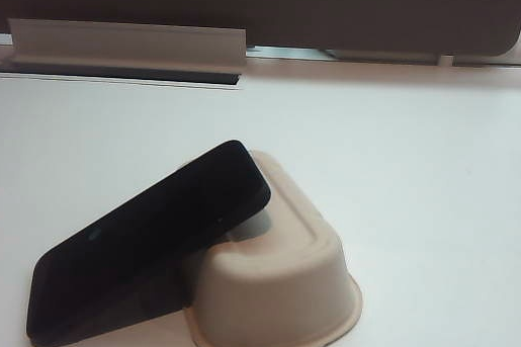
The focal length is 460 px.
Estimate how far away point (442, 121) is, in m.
0.569
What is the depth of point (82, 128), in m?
0.521
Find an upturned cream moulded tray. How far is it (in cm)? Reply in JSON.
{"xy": [274, 275], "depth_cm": 25.6}
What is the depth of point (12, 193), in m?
0.405
